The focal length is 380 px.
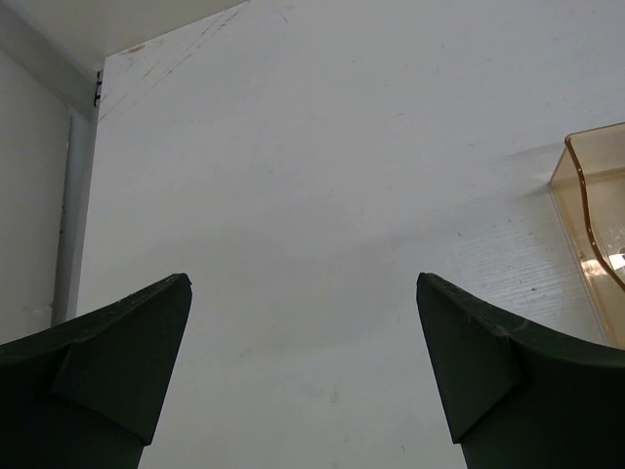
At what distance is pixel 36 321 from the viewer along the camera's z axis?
0.482 metres

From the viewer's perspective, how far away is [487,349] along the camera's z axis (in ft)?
0.293

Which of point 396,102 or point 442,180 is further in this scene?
point 396,102

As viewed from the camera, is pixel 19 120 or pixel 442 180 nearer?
pixel 442 180

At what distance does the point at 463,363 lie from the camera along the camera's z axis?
10.5 cm

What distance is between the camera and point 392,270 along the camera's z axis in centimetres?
34.5

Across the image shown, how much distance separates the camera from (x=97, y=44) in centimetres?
56.6

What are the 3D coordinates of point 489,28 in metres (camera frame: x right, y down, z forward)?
(0.189, -0.229, 0.409)

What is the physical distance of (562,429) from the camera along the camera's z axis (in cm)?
6.3

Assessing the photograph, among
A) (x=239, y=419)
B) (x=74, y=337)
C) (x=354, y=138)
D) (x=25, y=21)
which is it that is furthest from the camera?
(x=25, y=21)

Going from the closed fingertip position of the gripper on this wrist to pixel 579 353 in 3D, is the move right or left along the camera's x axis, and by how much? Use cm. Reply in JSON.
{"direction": "right", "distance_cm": 5.5}

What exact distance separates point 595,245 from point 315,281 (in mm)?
234

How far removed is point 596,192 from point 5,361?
39.2 centimetres

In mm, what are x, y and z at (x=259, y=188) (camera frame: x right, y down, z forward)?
(-61, -57, 418)

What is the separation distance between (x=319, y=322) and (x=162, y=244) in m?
0.205

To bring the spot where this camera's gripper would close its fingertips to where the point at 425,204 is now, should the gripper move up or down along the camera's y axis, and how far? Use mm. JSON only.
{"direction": "up", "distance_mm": 49}

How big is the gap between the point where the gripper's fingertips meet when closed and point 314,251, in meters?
0.223

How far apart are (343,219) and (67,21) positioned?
0.494 metres

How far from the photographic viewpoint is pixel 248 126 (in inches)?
17.87

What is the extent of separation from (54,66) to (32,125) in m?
0.111

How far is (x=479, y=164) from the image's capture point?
1.174 feet

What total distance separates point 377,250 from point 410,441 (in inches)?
6.26

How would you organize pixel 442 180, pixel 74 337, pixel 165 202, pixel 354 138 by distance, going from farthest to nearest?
pixel 165 202 → pixel 354 138 → pixel 442 180 → pixel 74 337

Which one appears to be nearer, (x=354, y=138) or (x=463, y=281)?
(x=463, y=281)

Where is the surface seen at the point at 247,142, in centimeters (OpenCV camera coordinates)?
(-7.9, -11.4, 44.6)

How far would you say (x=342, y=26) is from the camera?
47.1 cm

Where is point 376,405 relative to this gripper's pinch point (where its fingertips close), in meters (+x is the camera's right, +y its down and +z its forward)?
(0.055, 0.118, 0.159)
